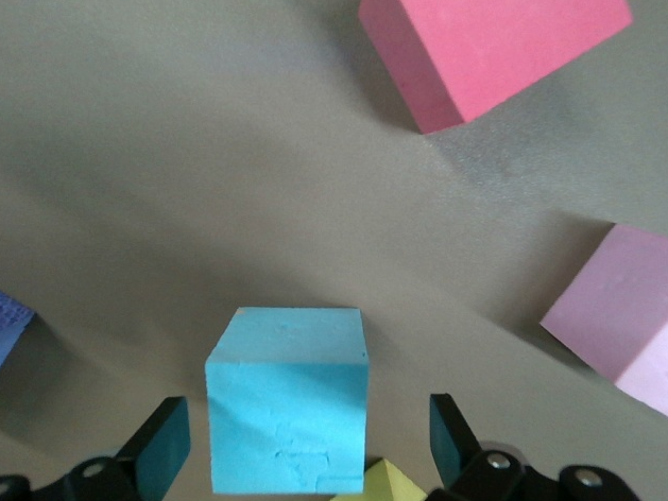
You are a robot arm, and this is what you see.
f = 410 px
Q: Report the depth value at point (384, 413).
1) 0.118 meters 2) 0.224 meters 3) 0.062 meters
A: 2)
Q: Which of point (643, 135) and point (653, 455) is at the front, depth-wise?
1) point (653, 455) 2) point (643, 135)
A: 2)
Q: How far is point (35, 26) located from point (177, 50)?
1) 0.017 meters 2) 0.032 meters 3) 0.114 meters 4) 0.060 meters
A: 4)
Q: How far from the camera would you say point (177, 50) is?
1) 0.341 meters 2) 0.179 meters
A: 2)
